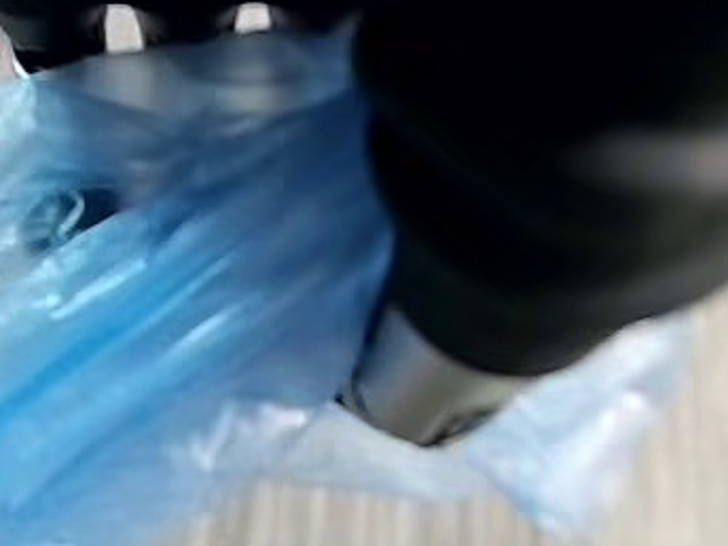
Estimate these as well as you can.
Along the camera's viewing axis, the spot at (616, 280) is sixty-nine millimetres out.
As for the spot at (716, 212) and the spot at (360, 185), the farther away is the spot at (360, 185).
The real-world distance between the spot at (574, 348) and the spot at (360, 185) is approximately forty-seven millimetres.
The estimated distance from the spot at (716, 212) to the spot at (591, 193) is thirteen millimetres.
